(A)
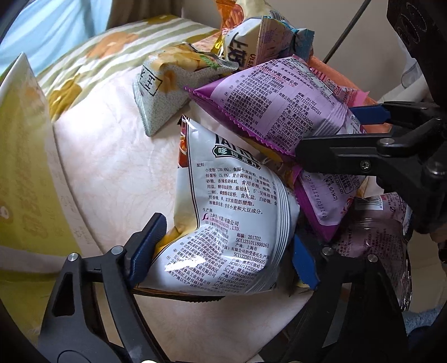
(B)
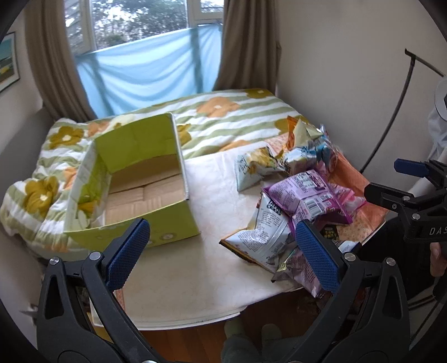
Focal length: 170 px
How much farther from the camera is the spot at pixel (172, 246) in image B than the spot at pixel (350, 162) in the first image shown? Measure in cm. 25.6 centimetres
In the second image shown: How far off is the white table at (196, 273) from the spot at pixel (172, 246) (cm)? 7.9 centimetres
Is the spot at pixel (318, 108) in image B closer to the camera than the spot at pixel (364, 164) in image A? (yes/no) No
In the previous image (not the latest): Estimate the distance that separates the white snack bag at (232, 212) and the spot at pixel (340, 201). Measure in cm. 7.1 centimetres
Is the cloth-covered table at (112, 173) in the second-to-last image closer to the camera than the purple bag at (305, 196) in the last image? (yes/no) Yes
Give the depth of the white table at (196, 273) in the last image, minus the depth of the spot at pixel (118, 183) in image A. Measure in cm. 13.6 centimetres
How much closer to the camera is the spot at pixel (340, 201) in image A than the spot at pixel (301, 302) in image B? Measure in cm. 11.6 centimetres
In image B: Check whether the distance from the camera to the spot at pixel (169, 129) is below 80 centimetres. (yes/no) Yes
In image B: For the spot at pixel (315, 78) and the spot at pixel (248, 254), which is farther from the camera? The spot at pixel (315, 78)
